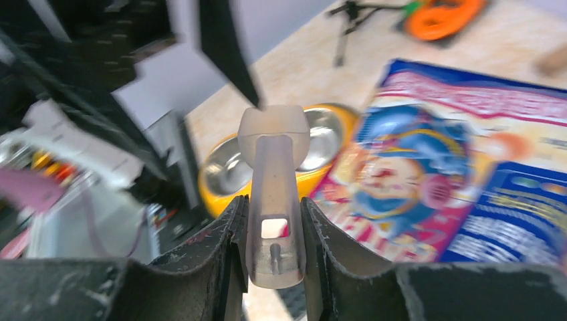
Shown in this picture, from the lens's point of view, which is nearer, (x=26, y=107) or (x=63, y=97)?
(x=63, y=97)

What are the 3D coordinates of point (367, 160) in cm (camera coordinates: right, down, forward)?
(9.6, -0.2, 33.2)

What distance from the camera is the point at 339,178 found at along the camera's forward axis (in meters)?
0.346

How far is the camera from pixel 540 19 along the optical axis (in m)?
0.484

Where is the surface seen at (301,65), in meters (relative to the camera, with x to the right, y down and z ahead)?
(0.042, -0.236, 0.700)

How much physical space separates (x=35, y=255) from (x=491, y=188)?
1102 mm

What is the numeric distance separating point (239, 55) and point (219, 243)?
15.4 centimetres

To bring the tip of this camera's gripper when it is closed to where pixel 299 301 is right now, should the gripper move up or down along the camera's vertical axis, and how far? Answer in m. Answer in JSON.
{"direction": "down", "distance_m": 0.195}

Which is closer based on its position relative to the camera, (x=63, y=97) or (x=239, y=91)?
(x=63, y=97)

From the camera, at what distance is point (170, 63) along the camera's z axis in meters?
0.764

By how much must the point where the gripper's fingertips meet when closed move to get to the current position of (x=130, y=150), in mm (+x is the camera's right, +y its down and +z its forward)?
(-92, -28, 31)

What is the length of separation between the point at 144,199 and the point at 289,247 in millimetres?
559

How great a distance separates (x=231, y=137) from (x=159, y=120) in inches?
14.27

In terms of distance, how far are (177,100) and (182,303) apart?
2.883 ft

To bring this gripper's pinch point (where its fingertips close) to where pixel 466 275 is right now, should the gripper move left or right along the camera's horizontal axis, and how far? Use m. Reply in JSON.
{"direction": "right", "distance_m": 0.025}

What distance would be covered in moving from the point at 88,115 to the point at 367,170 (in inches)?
10.42

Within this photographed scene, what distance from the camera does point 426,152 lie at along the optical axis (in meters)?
0.298

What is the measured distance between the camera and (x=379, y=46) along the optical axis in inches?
24.24

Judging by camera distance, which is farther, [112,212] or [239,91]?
[112,212]

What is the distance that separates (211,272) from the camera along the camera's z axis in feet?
0.201

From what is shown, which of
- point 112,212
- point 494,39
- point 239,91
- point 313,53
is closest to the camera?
point 239,91

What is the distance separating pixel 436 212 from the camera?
26.4 centimetres

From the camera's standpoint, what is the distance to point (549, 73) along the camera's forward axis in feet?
1.441

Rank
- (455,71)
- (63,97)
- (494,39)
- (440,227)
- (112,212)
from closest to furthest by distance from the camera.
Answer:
1. (63,97)
2. (440,227)
3. (455,71)
4. (494,39)
5. (112,212)

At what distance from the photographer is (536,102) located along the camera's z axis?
30.1cm

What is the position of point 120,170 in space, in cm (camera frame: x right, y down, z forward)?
(-29.3, 1.5, 51.5)

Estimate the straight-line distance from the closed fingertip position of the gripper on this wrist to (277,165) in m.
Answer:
0.021
